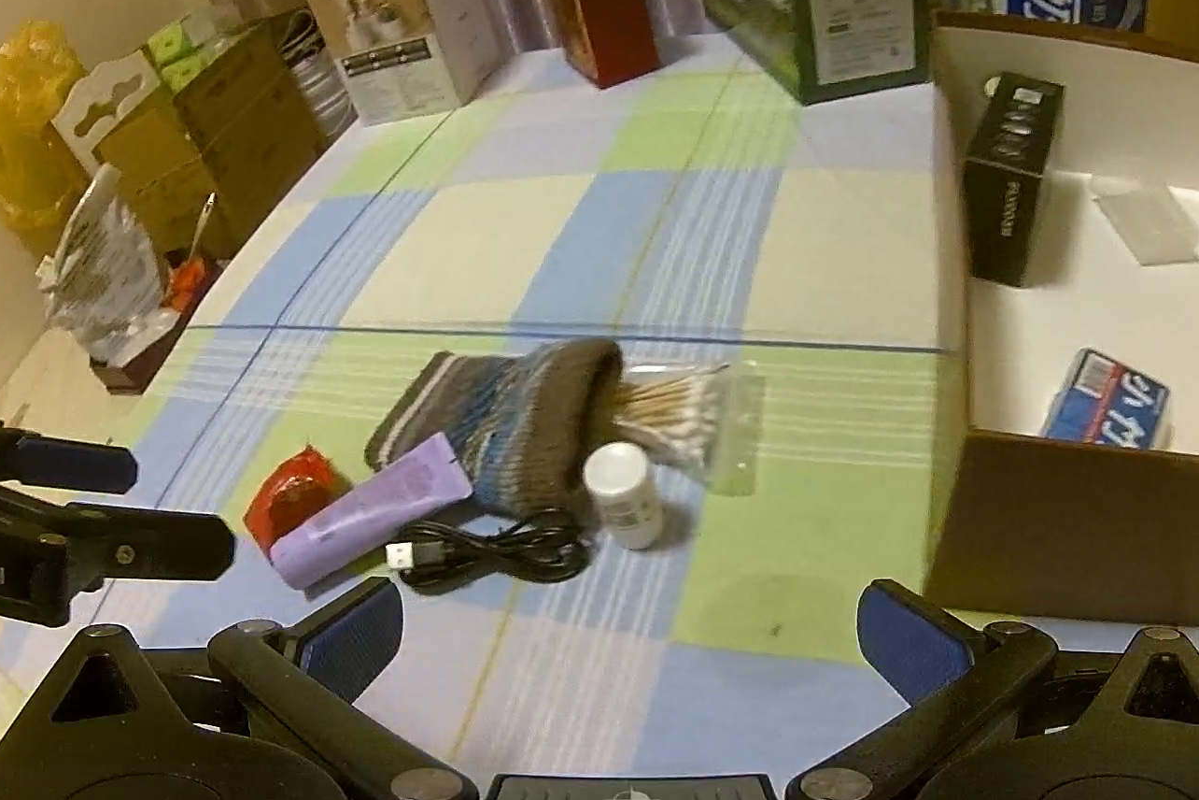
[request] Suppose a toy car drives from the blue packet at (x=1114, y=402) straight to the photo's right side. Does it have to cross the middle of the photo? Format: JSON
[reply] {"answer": "no"}
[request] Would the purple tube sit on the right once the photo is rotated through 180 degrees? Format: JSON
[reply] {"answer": "yes"}
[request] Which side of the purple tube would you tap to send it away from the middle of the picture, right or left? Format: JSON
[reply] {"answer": "right"}
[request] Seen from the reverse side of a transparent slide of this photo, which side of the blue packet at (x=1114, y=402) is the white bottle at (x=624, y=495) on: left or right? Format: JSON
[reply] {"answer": "right"}
